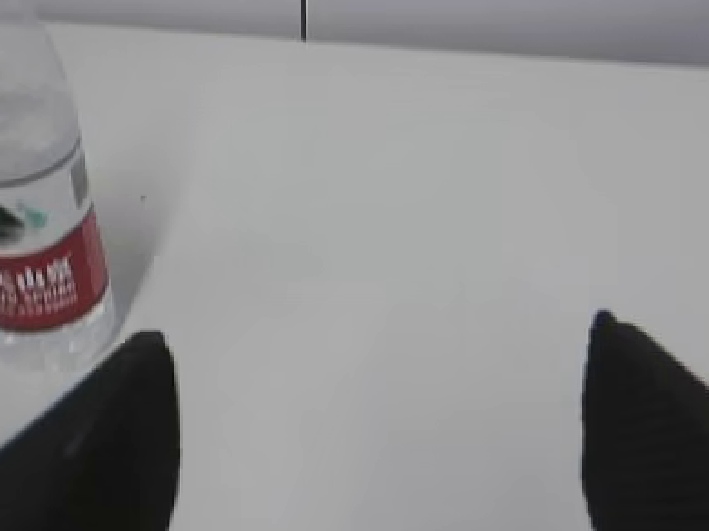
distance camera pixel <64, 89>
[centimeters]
roughly 38.8 centimeters
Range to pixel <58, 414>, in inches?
roughly 3.8 inches
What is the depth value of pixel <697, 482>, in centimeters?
roughly 8.4 centimeters
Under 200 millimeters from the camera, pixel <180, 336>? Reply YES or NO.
NO
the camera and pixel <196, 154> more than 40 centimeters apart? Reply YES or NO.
YES
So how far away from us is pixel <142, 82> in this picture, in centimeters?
roughly 67.2 centimeters
